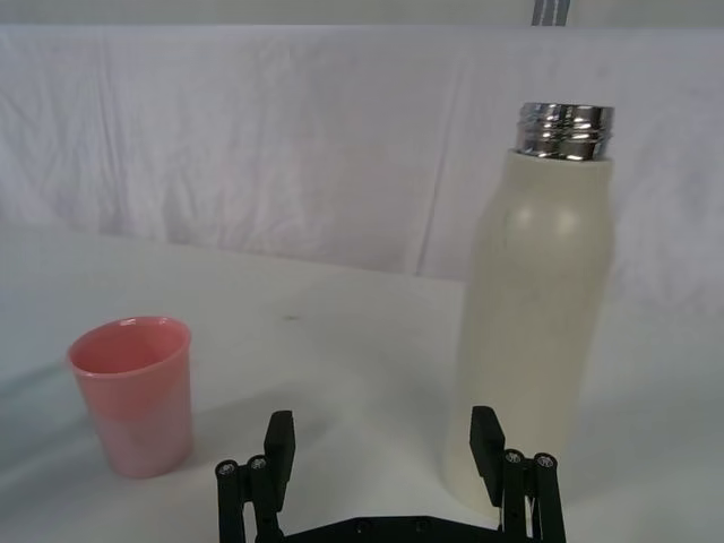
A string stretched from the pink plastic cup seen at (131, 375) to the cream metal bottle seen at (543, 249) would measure 0.219 m.
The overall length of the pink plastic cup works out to 0.098 m.
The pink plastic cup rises 0.083 m from the work surface.
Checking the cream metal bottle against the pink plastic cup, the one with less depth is the cream metal bottle.
